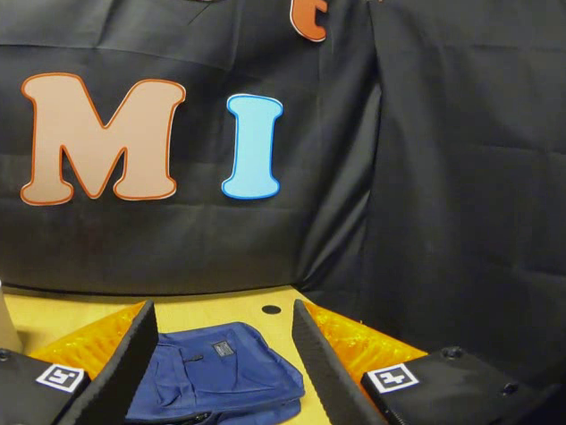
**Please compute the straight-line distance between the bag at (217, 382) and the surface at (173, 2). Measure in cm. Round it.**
88 cm

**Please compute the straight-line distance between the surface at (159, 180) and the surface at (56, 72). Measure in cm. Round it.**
35 cm

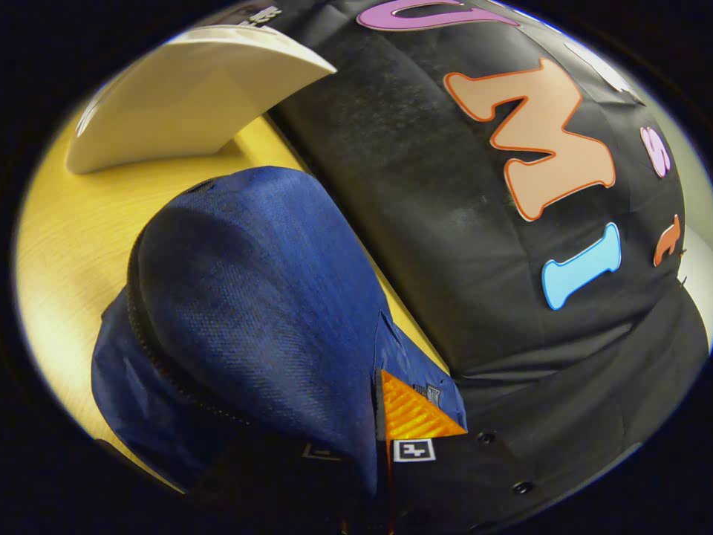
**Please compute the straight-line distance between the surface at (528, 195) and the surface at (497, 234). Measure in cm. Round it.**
11 cm

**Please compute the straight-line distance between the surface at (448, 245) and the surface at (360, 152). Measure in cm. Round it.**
24 cm

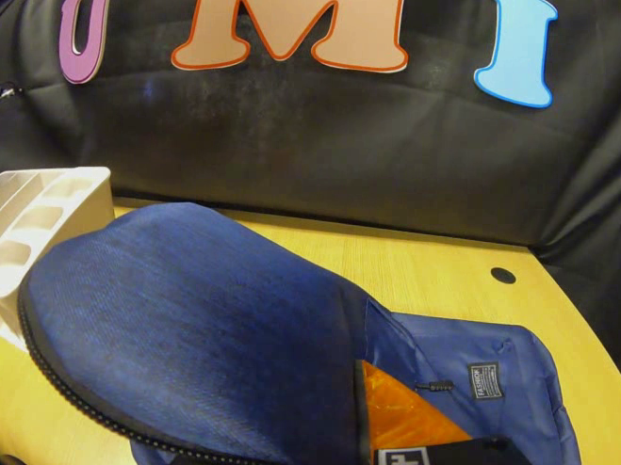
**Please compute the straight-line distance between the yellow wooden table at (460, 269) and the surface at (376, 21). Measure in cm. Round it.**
46 cm

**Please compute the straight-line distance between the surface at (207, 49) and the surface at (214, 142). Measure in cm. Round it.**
17 cm

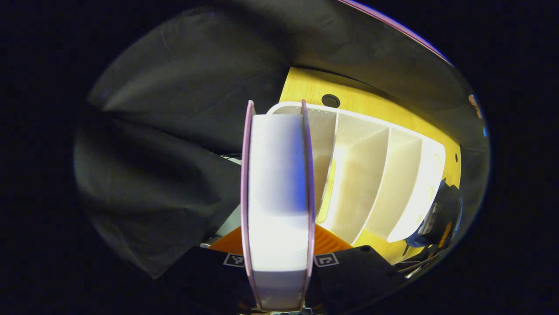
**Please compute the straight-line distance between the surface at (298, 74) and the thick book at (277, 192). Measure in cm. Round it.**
44 cm

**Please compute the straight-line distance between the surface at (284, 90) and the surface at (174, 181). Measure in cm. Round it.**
47 cm

